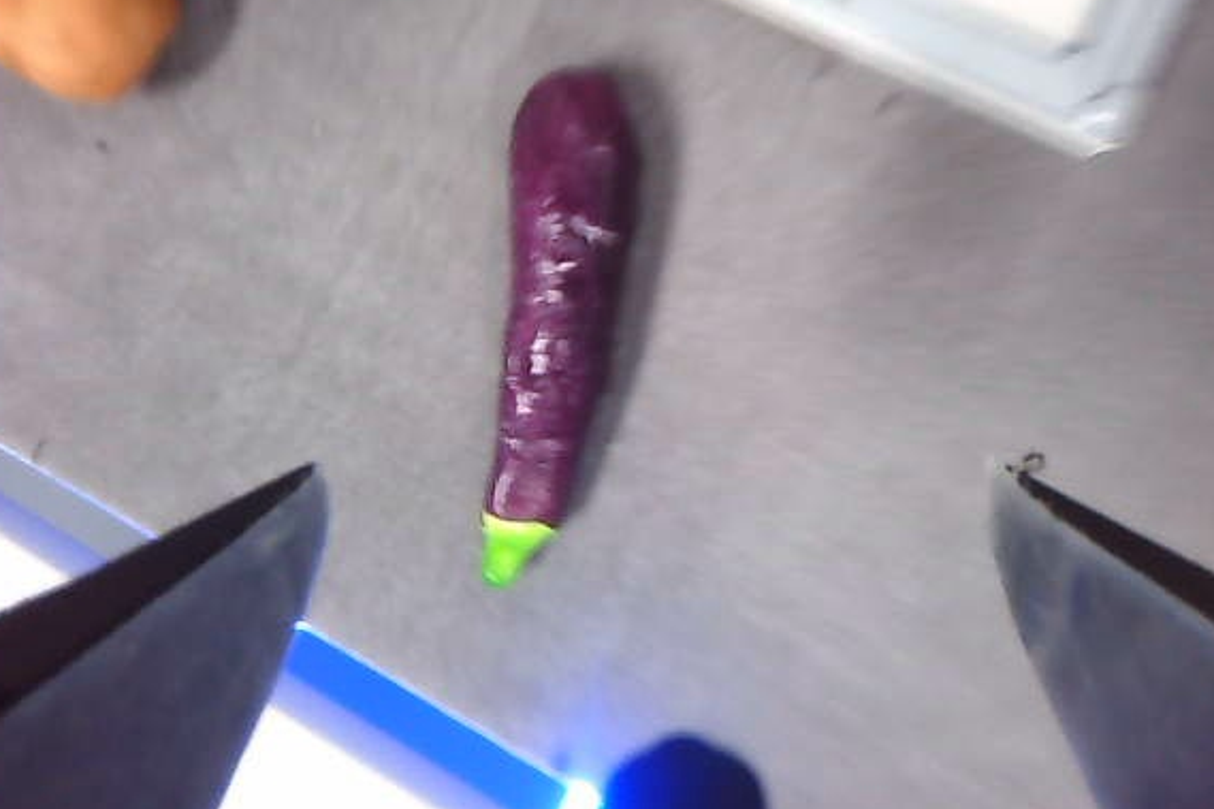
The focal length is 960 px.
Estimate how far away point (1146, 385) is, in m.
0.306
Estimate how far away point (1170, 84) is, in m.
0.306
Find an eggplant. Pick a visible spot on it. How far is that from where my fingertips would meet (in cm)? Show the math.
Where the fingertips would meet: at (669, 489), depth ≈ 13.4 cm
Eggplant: at (574, 152), depth ≈ 29.6 cm
Forward = object depth - fingertip depth = 29.6 - 13.4 = 16.2 cm
Right of the fingertips ≈ -2.9 cm
Down from the fingertips ≈ -7.3 cm
Total distance = √(forward² + right² + down²) = √(16.2² + (-2.9)² + (-7.3)²) = 18.0 cm
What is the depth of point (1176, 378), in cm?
30.4
